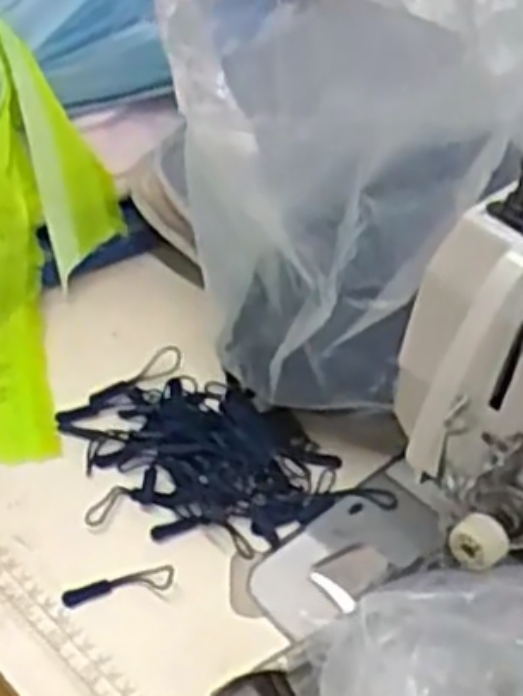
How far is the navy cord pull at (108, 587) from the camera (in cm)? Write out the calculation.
Edge pixels: (61, 603), (174, 576)
True span ≈ 5.9 cm
Span in pixels = sqrt((174 - 61)^2 + (603 - 576)^2) = 116 px
Focal length ≈ 1060 px
Depth = focal length * true span / span in pixels = 1060 * 5.9 / 116 = 53.9 cm
